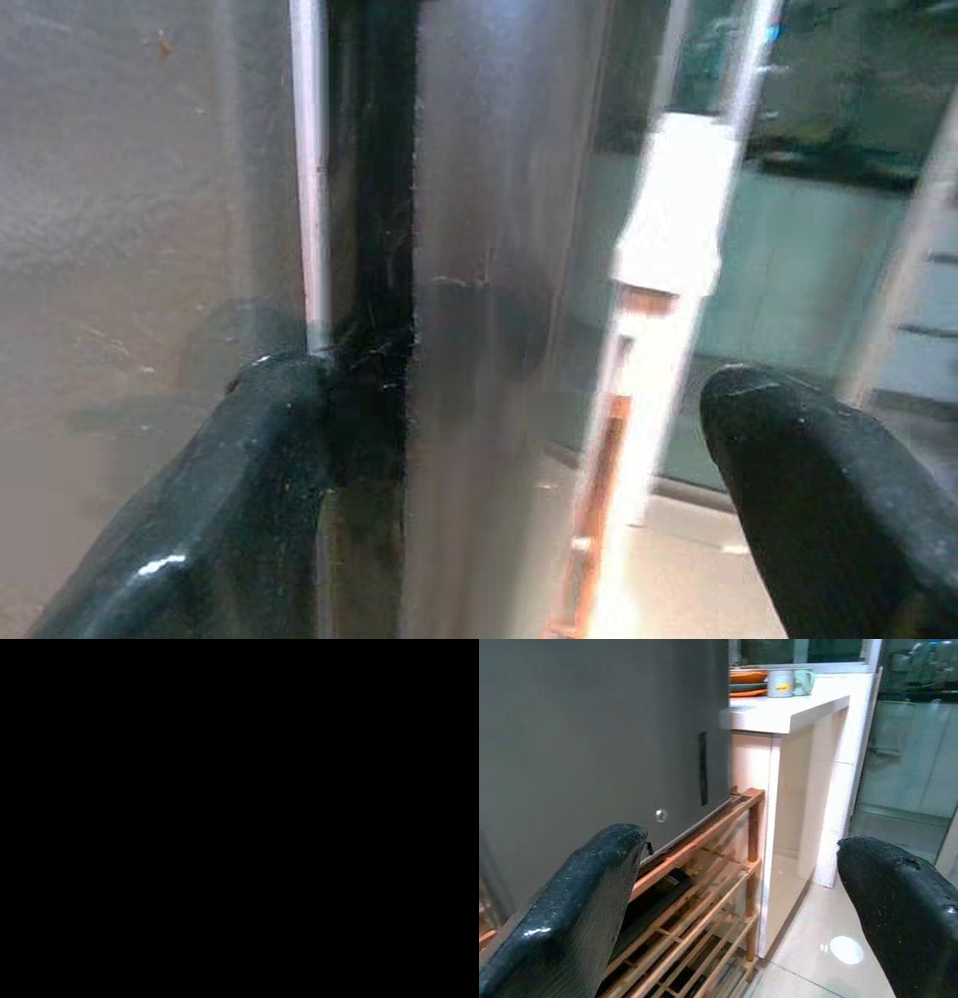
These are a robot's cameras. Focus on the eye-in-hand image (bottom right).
Query: At what distance from the camera does the point at (700, 767) appear (metres)? Answer in JSON.
Result: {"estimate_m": 0.506}
Query: Kindly provide the distance between the point at (839, 755) and the mug near (782, 682). Give it in metres. Answer in JSON.
Result: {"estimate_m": 0.316}
Query: In this picture, how far from the camera is the point at (749, 981) (metres)? Answer in JSON.
Result: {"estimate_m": 0.883}
Query: So how far away from us is the point at (695, 911) in this picture (metres)? Answer in JSON.
Result: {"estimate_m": 0.581}
Query: Along the viewing direction, how far away is the mug near (782, 682) (metres)? Answer in JSON.
Result: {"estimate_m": 0.911}
Query: Give the depth of the point at (767, 970) relative to the camera. Give it in metres. Answer in JSON.
Result: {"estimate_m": 0.916}
Query: Guess how far the point at (839, 755) is from the lens. Give it in metres. Answer in JSON.
Result: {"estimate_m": 1.028}
Query: Length of the straight line joining the point at (903, 884) and the point at (749, 981) (metres)? Answer in JSON.
Result: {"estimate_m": 0.943}
